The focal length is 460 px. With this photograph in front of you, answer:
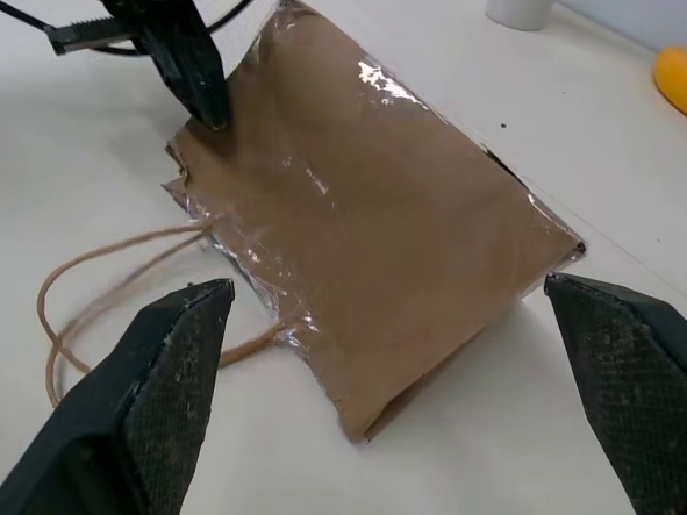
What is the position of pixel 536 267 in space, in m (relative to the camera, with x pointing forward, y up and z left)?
(0.167, -0.004, -0.071)

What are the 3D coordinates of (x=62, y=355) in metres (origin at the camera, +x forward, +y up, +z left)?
(0.200, -0.043, 0.123)

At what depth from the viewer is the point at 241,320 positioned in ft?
0.736

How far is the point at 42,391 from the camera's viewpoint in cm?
18.9

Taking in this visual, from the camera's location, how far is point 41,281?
0.722 feet

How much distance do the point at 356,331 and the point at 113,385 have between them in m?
0.151

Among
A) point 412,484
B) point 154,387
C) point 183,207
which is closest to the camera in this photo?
point 154,387

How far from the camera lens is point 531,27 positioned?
1.792 feet

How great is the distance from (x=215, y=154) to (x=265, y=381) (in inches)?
5.32

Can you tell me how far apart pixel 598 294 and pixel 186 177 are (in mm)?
241

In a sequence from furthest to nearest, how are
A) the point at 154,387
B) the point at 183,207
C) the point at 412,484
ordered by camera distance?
the point at 183,207 → the point at 412,484 → the point at 154,387

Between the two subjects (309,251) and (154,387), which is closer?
(154,387)

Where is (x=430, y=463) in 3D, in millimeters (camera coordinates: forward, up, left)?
(191, -85, -36)

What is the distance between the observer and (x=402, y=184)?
0.652ft

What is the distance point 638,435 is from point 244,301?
0.187m

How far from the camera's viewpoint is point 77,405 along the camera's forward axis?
0.060 meters

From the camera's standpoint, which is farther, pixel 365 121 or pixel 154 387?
pixel 365 121

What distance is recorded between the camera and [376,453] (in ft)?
0.626

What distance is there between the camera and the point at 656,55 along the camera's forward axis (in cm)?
56.1

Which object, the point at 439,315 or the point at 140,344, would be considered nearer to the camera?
the point at 140,344

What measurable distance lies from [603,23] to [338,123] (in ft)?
1.895

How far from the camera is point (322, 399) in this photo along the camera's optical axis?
0.668 feet

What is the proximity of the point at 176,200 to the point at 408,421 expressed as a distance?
17.8 cm
